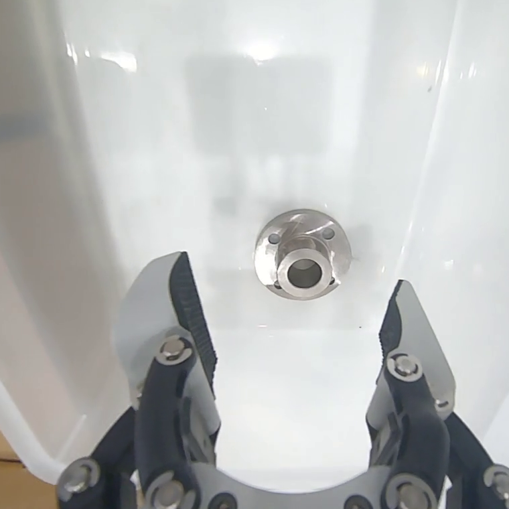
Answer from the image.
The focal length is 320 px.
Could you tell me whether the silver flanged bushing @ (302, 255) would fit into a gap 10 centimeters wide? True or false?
True
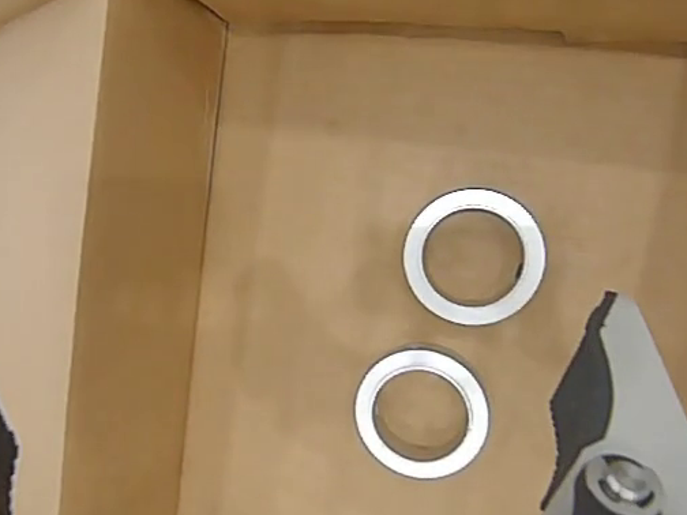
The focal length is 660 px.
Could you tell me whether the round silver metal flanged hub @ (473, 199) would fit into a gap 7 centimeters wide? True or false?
True
